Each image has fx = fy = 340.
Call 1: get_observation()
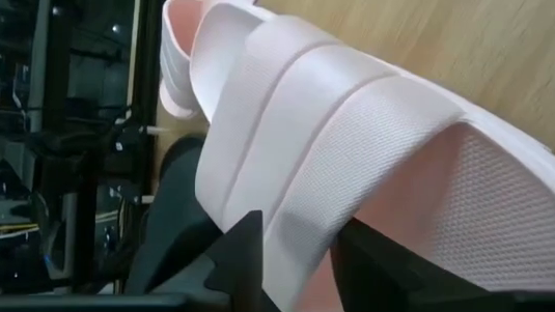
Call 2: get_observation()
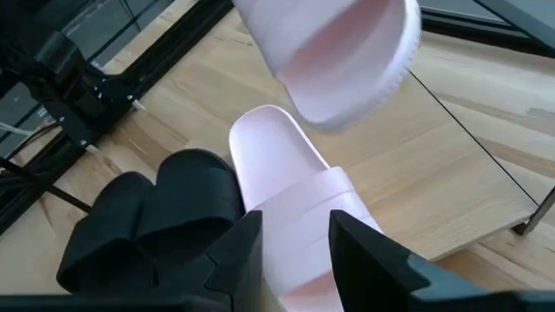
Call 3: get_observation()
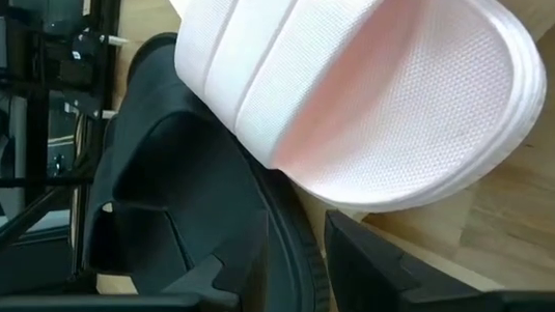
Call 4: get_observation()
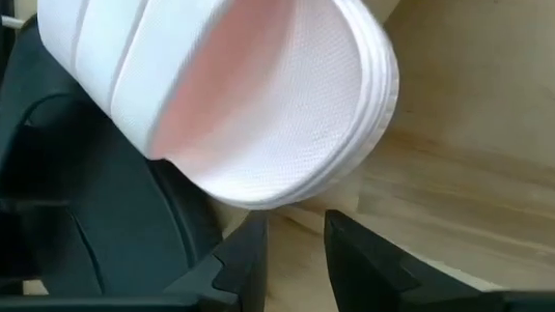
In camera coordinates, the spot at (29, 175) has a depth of 186 millimetres.
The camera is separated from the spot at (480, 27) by 138 millimetres.
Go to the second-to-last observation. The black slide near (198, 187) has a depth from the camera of 203 millimetres.
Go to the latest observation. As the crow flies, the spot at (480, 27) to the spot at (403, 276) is 120 millimetres.
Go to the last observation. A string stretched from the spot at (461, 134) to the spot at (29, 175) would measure 225 millimetres.
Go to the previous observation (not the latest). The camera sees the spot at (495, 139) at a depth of 101 millimetres.
